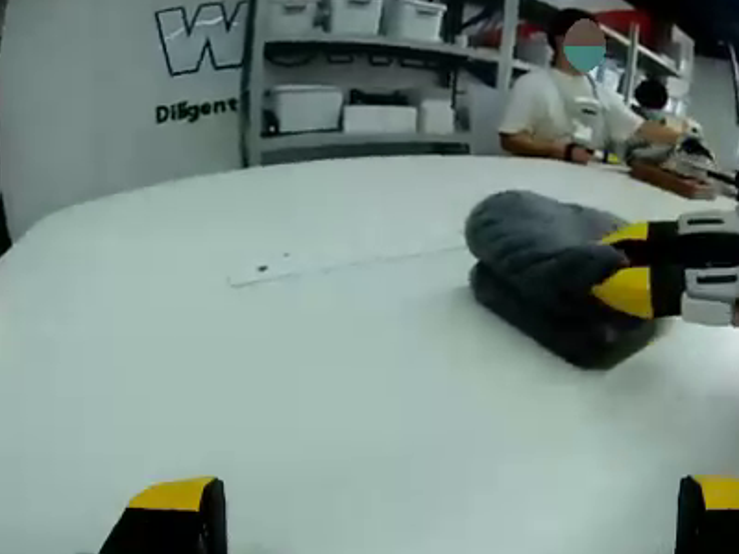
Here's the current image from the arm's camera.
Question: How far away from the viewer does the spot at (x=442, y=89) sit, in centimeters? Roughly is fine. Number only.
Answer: 271

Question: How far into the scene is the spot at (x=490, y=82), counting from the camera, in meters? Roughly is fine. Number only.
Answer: 2.75

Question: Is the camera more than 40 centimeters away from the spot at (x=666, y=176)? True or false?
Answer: True.

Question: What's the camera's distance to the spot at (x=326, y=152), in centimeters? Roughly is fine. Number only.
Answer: 251

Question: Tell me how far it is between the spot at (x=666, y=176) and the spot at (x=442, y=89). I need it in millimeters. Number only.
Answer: 2082

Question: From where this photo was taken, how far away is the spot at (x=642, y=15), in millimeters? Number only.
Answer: 3112

